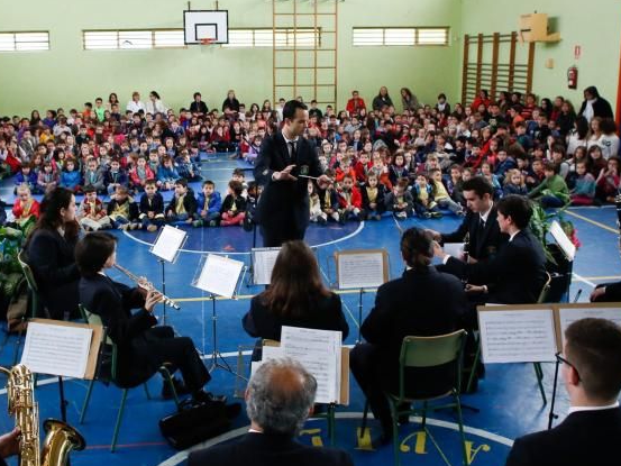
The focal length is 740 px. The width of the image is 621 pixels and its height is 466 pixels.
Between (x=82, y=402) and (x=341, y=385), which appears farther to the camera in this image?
(x=82, y=402)

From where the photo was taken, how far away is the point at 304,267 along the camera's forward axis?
16.3 feet

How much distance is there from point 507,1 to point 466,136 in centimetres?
579

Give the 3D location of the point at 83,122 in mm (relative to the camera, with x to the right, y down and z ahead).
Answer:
(-6551, -3180, 20807)

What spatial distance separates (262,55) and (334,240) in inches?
564

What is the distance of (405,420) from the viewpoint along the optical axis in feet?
19.1

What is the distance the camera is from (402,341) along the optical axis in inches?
193

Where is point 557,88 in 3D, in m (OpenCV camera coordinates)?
(6.30, -3.72, 19.62)

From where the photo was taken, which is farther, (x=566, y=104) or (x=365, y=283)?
(x=566, y=104)

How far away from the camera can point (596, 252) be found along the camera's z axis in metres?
10.5

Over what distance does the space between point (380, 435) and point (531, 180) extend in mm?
9748

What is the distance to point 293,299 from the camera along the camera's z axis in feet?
16.1

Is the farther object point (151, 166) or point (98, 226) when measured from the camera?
point (151, 166)

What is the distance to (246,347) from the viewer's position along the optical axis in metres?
7.09

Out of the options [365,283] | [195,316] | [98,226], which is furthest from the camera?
[98,226]

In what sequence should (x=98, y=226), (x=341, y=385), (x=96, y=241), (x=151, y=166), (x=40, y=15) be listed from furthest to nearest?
(x=40, y=15)
(x=151, y=166)
(x=98, y=226)
(x=96, y=241)
(x=341, y=385)

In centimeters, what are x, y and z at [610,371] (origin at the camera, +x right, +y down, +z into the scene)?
(113, 52, 294)

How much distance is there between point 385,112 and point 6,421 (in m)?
18.1

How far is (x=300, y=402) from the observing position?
111 inches

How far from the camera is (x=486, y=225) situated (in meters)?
6.92

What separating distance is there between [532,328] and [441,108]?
19447 millimetres

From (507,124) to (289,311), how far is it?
1531 centimetres

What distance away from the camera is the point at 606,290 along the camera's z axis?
6.62 metres
